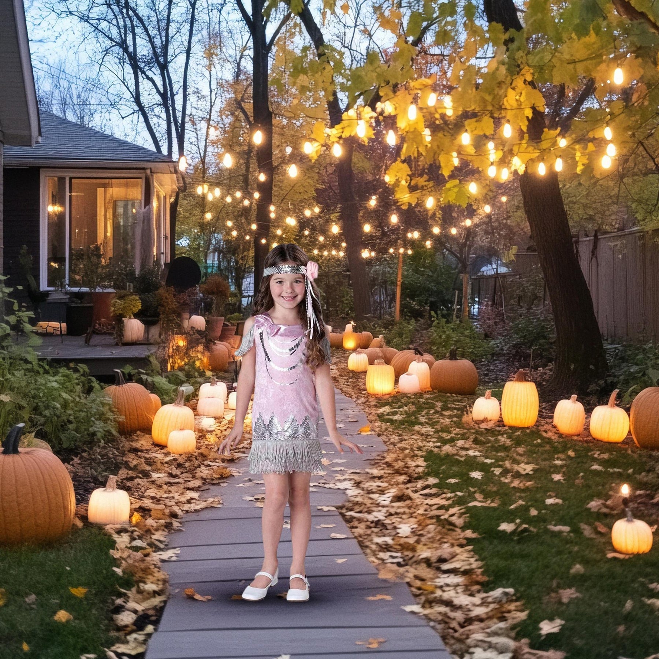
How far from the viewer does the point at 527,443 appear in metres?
7.43

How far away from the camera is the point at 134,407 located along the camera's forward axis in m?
7.62

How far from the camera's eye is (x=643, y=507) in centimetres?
527

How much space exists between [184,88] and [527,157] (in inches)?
1099

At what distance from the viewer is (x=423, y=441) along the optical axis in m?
7.84

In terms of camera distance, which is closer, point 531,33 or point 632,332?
point 531,33

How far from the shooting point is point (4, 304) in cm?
1205

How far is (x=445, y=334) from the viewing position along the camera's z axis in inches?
608

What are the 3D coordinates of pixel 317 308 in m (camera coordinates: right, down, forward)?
(-0.06, -0.11, 4.07)

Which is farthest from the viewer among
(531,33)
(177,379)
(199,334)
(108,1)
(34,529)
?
(108,1)

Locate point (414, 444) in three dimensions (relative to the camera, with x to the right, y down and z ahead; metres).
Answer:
(0.84, 1.14, 7.72)

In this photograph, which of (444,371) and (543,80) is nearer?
(543,80)

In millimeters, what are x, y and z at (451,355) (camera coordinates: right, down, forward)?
(1679, 355, 10695)

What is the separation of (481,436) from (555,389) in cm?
246

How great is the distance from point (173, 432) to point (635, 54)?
4805mm

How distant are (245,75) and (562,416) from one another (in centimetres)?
2723

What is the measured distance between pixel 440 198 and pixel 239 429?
15.7ft

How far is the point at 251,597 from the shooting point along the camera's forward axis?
3850 mm

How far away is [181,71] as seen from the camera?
109 feet

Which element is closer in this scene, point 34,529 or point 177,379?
point 34,529

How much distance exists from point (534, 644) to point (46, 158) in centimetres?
1469

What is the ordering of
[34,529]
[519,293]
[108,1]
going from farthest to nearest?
[108,1] > [519,293] > [34,529]

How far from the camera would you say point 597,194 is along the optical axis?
58.4ft
